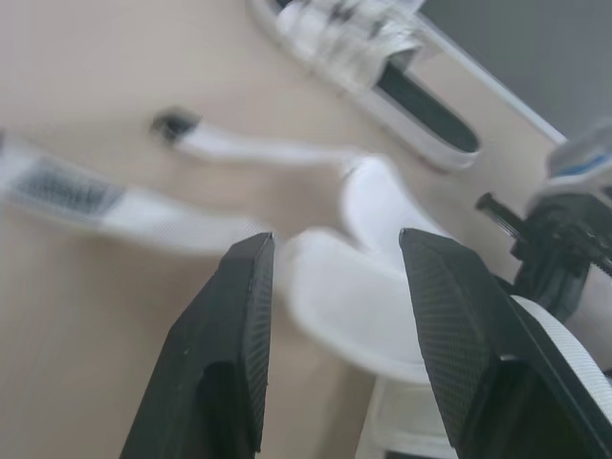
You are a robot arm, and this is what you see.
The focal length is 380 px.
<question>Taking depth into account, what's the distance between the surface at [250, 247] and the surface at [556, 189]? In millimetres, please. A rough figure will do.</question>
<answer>255 mm</answer>
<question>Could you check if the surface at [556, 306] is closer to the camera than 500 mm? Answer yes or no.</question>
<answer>yes</answer>
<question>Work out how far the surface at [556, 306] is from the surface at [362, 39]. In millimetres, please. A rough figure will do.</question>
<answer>245 mm</answer>
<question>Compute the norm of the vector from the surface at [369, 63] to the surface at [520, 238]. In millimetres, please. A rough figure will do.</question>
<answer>184 mm</answer>
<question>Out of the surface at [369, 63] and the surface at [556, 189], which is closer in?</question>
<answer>the surface at [556, 189]</answer>
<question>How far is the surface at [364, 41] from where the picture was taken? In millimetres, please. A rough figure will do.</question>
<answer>311 mm</answer>
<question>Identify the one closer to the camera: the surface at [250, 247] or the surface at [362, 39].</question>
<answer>the surface at [250, 247]</answer>
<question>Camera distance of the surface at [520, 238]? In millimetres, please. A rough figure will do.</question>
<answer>260 mm</answer>
